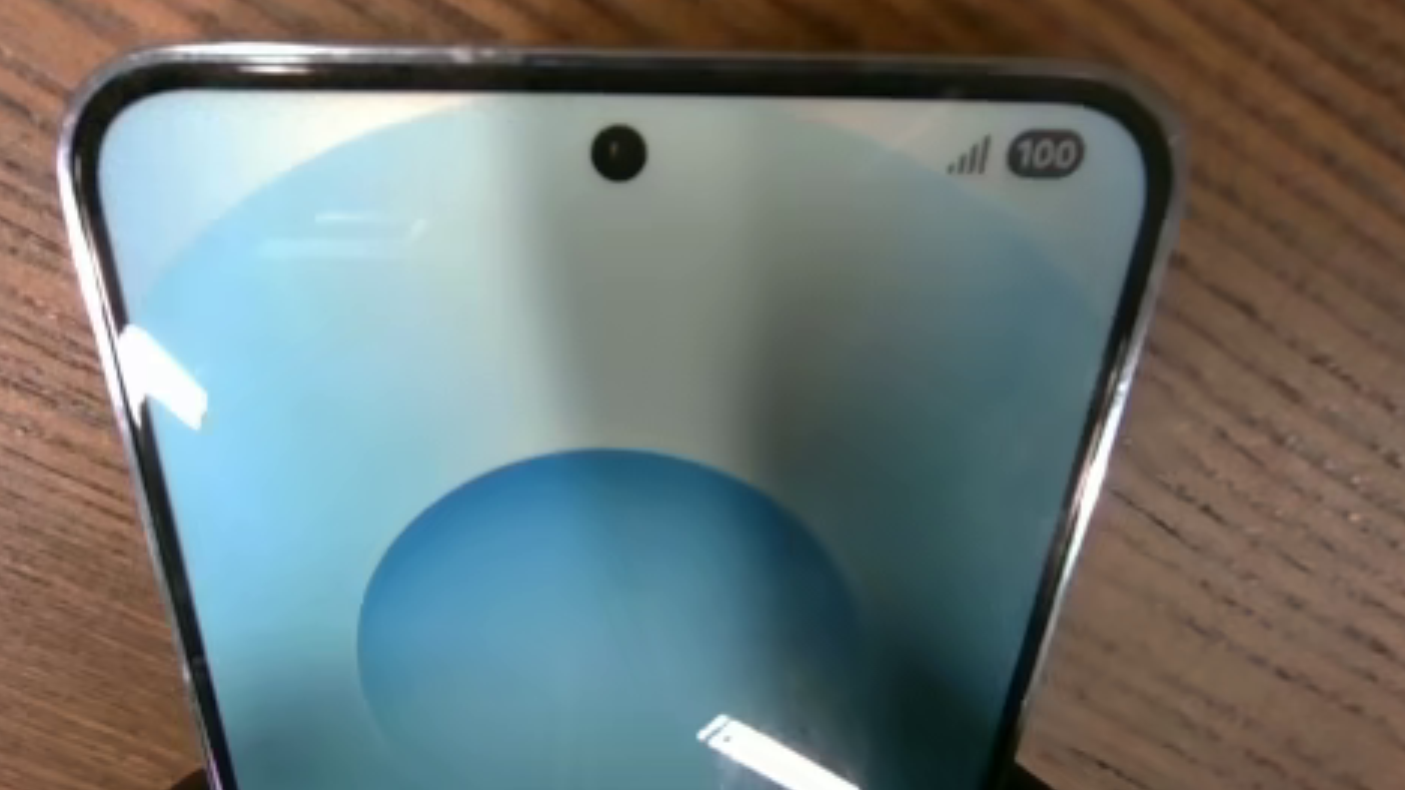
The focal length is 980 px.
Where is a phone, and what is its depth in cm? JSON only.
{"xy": [619, 346], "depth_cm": 6.7}
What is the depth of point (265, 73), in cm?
6.2
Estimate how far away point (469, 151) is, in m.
0.06
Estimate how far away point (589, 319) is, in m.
0.07
